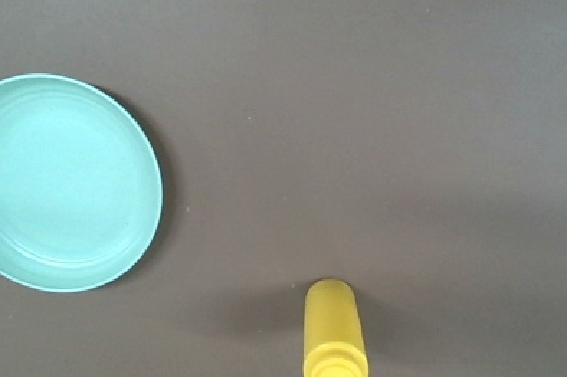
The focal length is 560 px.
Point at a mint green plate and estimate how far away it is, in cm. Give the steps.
Position in the image: (51, 174)
Endpoints: (51, 75), (51, 289)
Size in the image = 289 - 75 = 214 px
Real size ~ 19.6 cm
Distance = focal length * real size / size in the image = 560 * 19.6 / 214 = 51.3 cm
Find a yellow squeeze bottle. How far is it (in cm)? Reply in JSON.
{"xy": [336, 369], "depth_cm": 39.0}
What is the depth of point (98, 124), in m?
0.50
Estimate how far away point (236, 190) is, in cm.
51.4
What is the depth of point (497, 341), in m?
0.54
